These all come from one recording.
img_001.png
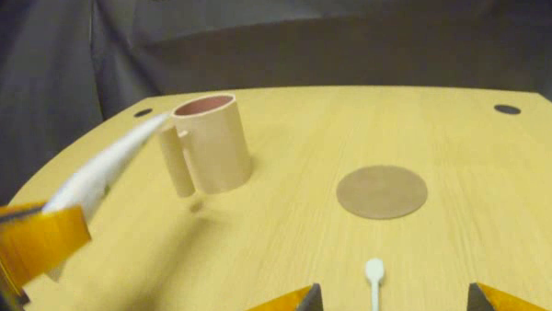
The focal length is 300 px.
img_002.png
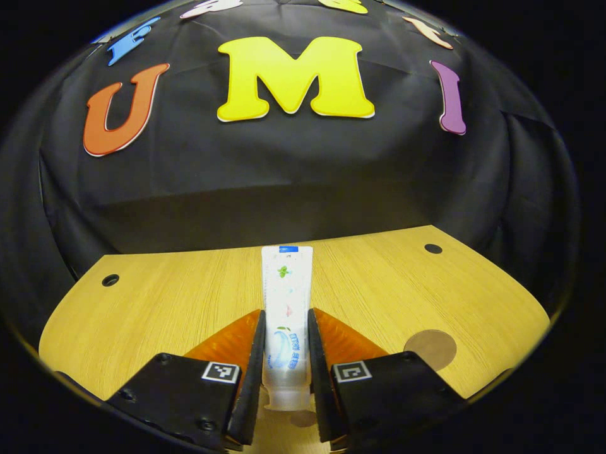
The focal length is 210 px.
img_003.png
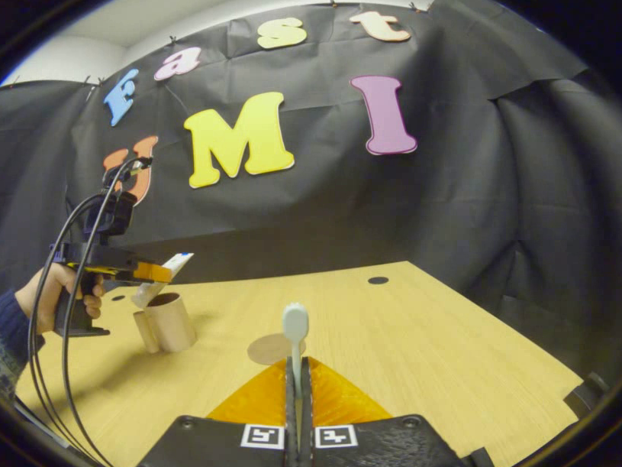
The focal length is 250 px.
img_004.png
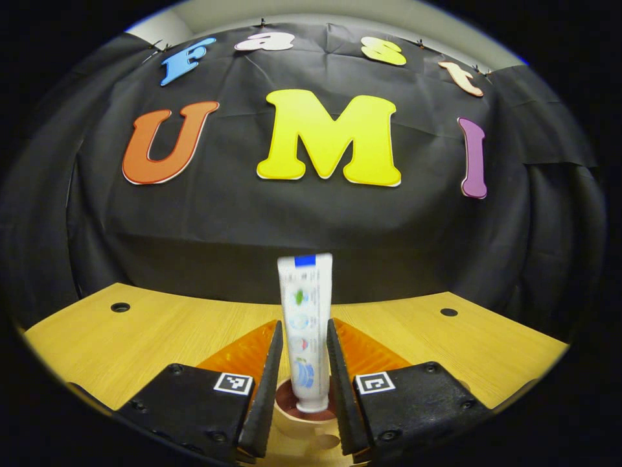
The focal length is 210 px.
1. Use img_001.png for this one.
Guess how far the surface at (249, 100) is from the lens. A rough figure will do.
~627 mm
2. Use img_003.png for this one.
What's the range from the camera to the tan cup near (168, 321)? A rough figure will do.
~289 mm
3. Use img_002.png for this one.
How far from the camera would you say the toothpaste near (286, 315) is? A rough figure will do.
~120 mm
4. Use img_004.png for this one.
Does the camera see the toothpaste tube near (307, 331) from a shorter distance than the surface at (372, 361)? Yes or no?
No
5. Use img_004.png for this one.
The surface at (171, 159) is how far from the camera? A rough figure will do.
~389 mm
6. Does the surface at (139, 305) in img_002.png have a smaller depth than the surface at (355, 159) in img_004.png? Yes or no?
Yes
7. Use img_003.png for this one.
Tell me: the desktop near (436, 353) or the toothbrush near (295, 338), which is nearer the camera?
The toothbrush
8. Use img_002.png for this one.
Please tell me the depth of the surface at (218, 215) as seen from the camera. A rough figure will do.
~406 mm
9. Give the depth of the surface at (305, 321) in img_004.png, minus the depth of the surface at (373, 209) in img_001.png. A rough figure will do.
-113 mm
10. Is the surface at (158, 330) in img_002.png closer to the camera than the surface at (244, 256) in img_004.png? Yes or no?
Yes
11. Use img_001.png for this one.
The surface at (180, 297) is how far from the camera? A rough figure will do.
~186 mm
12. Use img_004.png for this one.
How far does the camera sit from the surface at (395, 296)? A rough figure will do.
~504 mm
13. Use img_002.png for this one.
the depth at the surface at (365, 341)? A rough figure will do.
~90 mm
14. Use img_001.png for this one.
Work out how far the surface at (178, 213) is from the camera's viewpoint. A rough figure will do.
~285 mm
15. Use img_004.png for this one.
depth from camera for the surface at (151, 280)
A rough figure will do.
~406 mm
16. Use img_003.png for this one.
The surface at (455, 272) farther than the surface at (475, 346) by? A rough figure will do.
~452 mm
